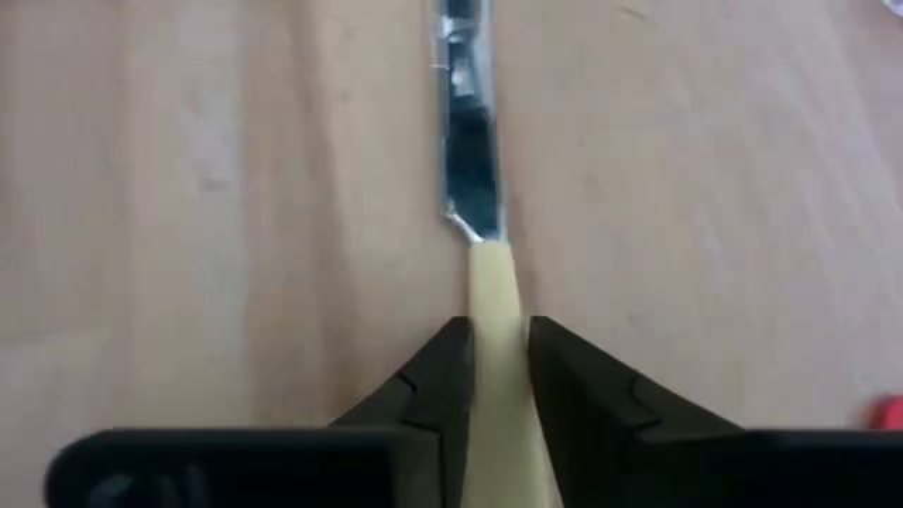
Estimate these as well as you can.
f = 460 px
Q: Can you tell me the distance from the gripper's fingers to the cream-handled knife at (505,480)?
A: 3 cm.
